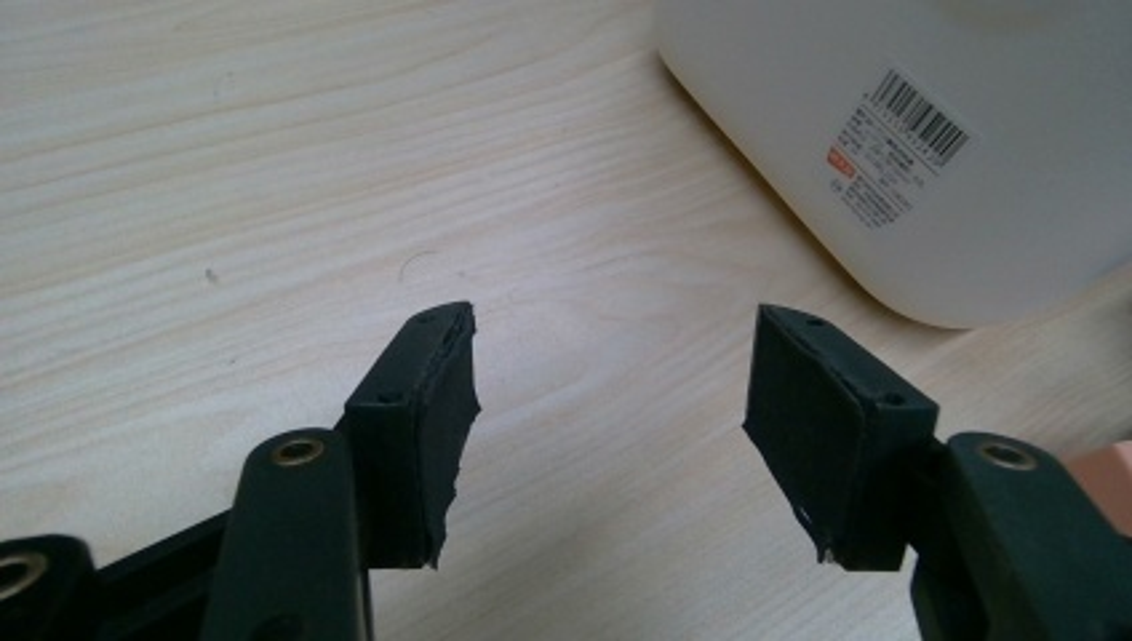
(1) How wide is the white sticker, for grasping purposes in centimeters? Answer in JSON.
Solution: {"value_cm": 3.3}
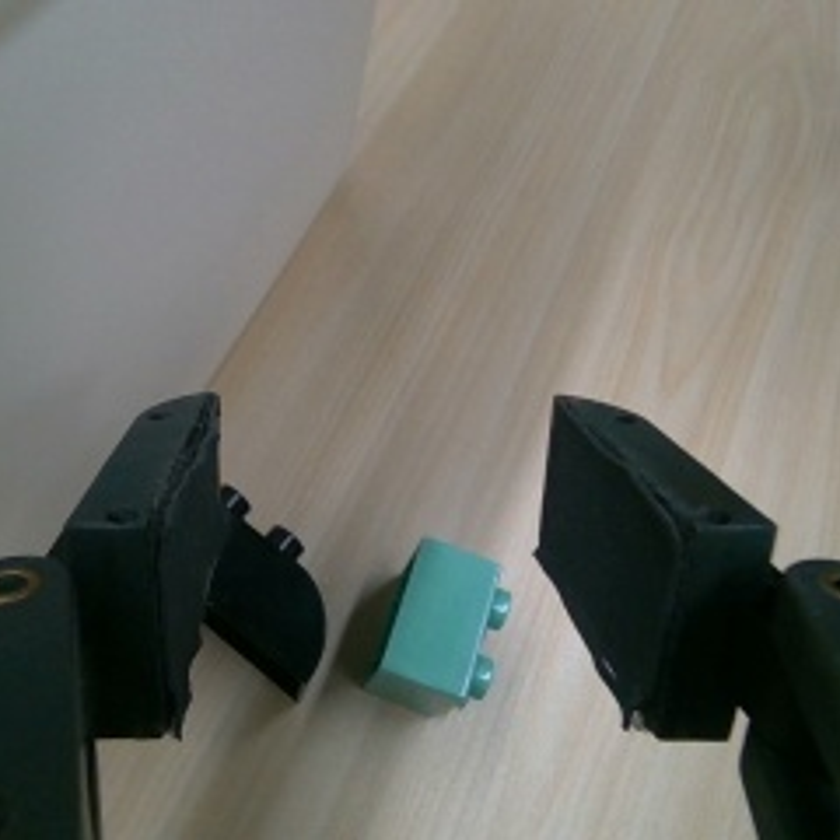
(2) How wide is the small teal plastic building block at x=453, y=603, for grasping purposes in centimeters? Answer in JSON.
Solution: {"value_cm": 1.9}
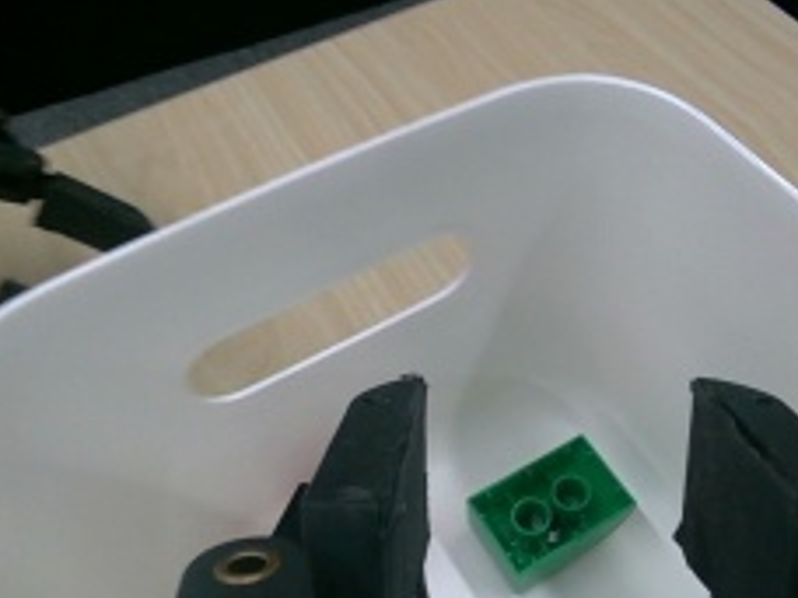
(3) How wide is the green brick, for grasping purposes in centimeters? Answer in JSON.
Solution: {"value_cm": 4.7}
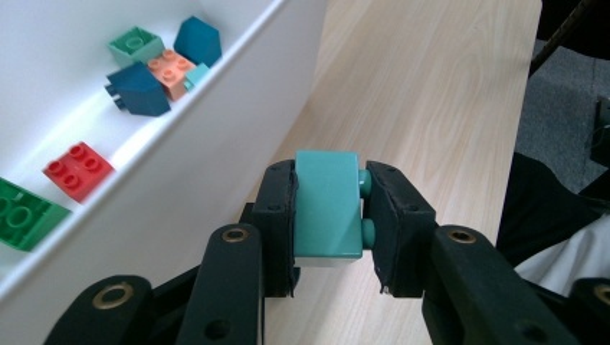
(4) How wide is the red block at x=79, y=170, for grasping purposes in centimeters? Answer in JSON.
Solution: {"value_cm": 3.2}
